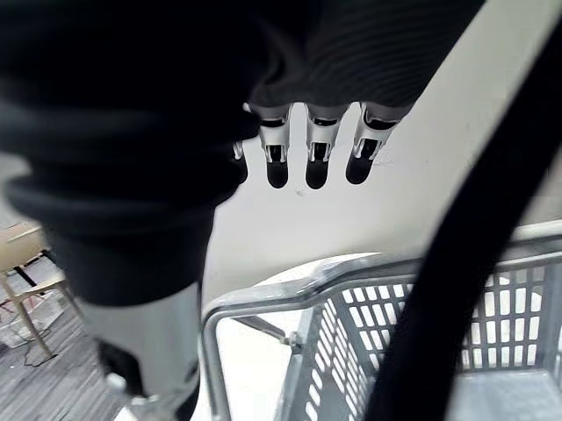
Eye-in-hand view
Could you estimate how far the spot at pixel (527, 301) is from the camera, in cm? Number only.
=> 27.3
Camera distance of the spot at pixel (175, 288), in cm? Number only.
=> 6.6
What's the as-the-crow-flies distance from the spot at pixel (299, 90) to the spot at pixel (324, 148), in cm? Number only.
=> 8.1
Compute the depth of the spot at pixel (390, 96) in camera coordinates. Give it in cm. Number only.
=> 7.7
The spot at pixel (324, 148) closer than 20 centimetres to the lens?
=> yep
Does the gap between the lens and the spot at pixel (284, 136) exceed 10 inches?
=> nope
